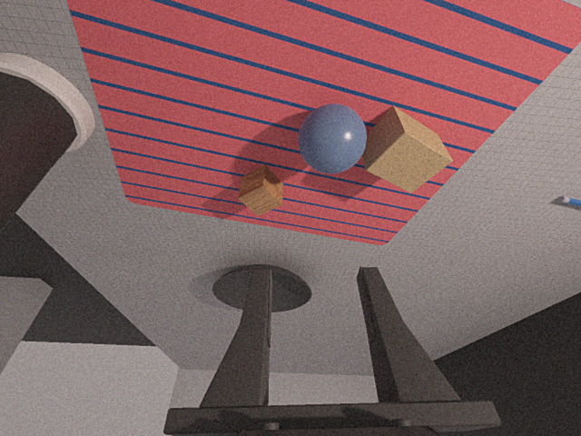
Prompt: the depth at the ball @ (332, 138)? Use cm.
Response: about 22.5 centimeters

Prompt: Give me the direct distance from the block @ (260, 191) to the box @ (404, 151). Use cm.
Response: about 15.1 centimeters

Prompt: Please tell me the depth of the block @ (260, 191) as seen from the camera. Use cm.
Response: about 30.2 centimeters

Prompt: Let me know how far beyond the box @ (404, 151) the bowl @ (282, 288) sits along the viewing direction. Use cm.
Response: about 31.6 centimeters

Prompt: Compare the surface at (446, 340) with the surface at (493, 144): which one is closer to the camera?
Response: the surface at (493, 144)

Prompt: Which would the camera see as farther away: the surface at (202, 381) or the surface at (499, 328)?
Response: the surface at (202, 381)

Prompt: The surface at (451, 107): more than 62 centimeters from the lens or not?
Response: no

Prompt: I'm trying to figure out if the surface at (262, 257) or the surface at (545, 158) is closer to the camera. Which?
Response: the surface at (545, 158)

